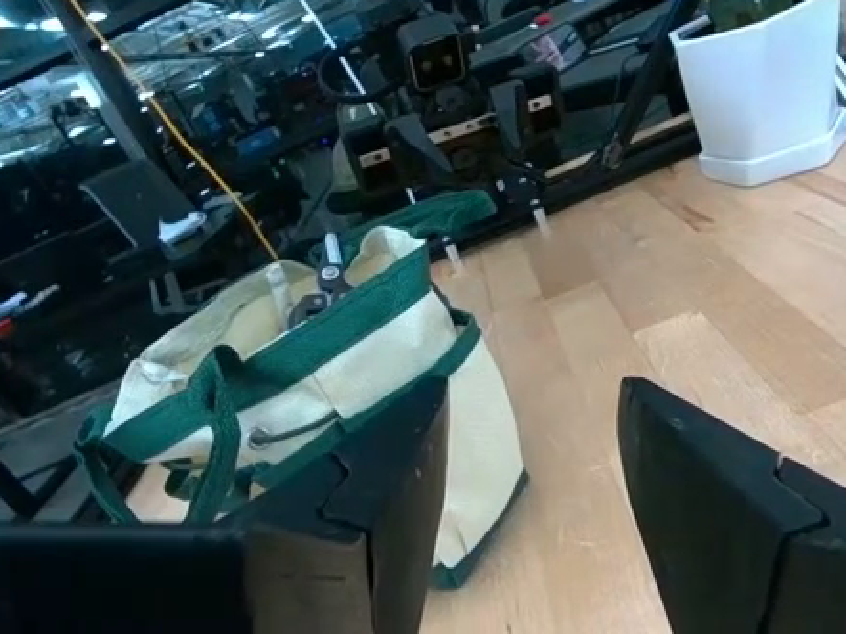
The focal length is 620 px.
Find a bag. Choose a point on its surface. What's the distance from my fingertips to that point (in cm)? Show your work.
Where the fingertips would meet: at (532, 403), depth ≈ 11.0 cm
Bag: at (245, 395), depth ≈ 26.2 cm
Ahead = object depth − fingertip depth = 26.2 − 11.0 = 15.2 cm
Right of the fingertips ≈ -10.7 cm
Down from the fingertips ≈ 2.3 cm
Straight-line distance = √(ahead² + right² + down²) = √(15.2² + (-10.7)² + 2.3²) = 18.7 cm
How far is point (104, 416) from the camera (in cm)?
30.5
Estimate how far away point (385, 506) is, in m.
0.063
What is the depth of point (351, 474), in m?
0.069
